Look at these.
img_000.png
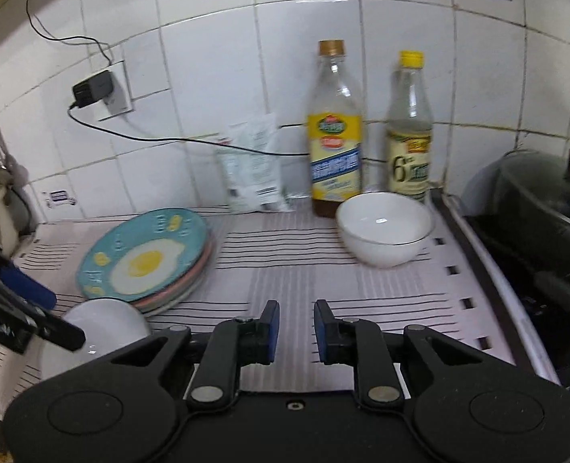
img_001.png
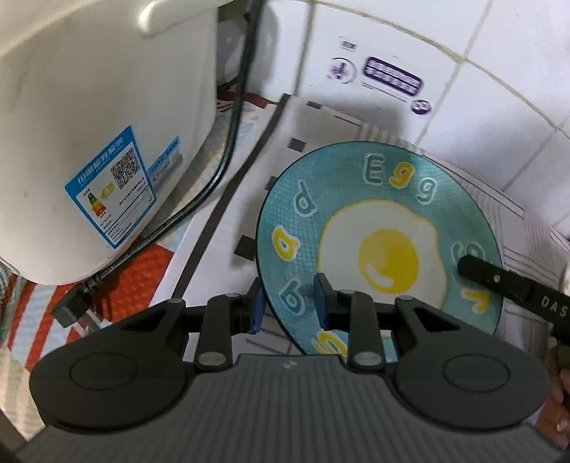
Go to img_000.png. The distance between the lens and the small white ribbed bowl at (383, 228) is 14.9 inches.
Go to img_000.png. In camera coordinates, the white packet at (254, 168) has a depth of 17.4 inches.
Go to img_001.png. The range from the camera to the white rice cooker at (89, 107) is 3.1 inches.
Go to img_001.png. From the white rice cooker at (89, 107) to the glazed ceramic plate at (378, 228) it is 7.8 inches.
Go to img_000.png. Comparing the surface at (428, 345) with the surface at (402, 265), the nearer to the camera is the surface at (428, 345).
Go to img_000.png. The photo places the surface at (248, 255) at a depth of 16.0 inches.
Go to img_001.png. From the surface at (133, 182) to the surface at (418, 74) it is 10.5 inches.
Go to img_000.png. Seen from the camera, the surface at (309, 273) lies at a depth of 14.2 inches.
